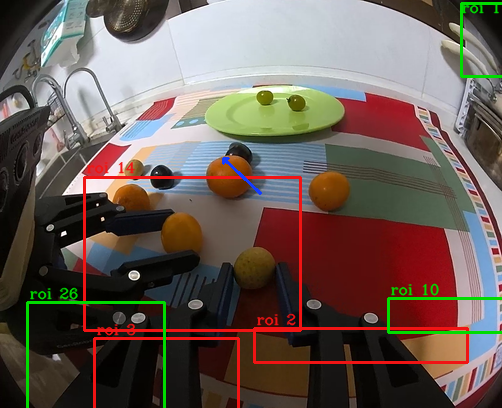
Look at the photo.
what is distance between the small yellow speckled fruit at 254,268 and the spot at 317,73 40.2 centimetres
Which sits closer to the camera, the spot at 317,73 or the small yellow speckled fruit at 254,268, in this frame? the small yellow speckled fruit at 254,268
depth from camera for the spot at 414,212 13.8 centimetres
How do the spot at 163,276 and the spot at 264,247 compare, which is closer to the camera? the spot at 163,276
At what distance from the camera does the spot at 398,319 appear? 9.0 centimetres
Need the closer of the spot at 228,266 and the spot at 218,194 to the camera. the spot at 228,266
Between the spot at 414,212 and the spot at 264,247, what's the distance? 14.7 centimetres
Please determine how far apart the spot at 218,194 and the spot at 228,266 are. 7.2 centimetres
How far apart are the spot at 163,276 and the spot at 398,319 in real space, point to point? 15.6 centimetres
